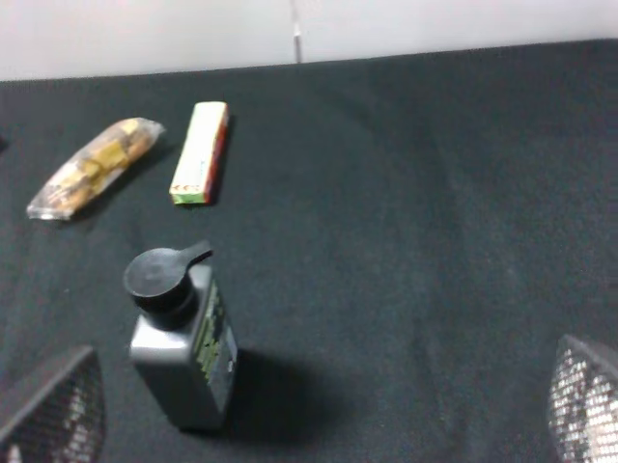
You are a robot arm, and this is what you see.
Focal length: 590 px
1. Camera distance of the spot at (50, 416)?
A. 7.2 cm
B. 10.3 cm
B.
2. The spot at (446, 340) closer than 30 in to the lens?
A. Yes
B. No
A.
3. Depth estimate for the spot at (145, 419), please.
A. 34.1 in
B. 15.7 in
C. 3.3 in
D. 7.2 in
B.
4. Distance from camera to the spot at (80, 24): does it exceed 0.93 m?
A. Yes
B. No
B.
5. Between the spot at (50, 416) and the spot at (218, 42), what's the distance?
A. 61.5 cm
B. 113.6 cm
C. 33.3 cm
A.
